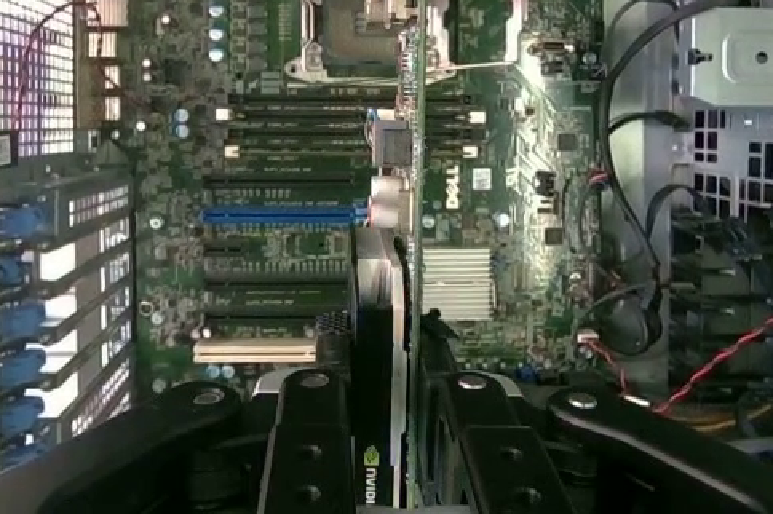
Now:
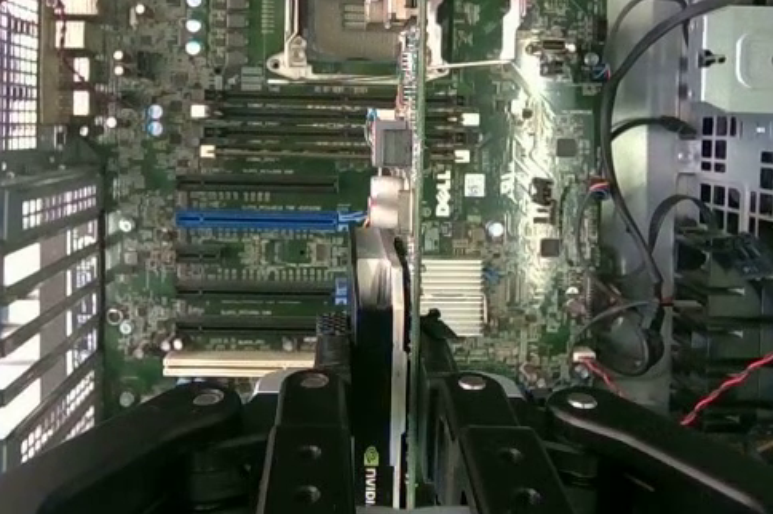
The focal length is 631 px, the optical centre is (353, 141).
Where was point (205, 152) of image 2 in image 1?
[229, 152]
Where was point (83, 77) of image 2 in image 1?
[116, 84]
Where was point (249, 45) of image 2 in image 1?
[268, 51]
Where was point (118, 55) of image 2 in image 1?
[146, 63]
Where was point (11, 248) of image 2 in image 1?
[58, 244]
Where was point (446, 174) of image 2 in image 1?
[455, 169]
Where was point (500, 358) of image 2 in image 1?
[509, 341]
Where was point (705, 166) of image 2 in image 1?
[698, 157]
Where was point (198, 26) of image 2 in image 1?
[220, 34]
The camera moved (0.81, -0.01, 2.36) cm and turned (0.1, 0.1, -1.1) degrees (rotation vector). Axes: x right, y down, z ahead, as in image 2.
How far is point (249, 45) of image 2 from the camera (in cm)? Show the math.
In image 1: (268, 51)
Lens distortion: small
Without the rotation = (268, 51) rotated by (-0.1, -0.1, 1.1) degrees = (269, 50)
Disparity in x = 269 - 249 = 20 px
Pixels from centre = 269 - 353 = -84 px
Depth = (focal length * move right - pixels from centre * move ahead) / disparity = (631 * 0.81 - (-84) * 2.36) / 20 = (511.11 - (-198.24)) / 20 = 709.35 / 20 = 35.5 cm
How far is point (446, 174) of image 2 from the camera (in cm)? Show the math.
In image 1: (455, 169)
Lens distortion: small
Without the rotation = (455, 169) rotated by (-0.1, -0.1, 1.1) degrees = (453, 172)
Disparity in x = 453 - 446 = 7 px, too small to triangulate
Estimated depth: about 36.0 cm
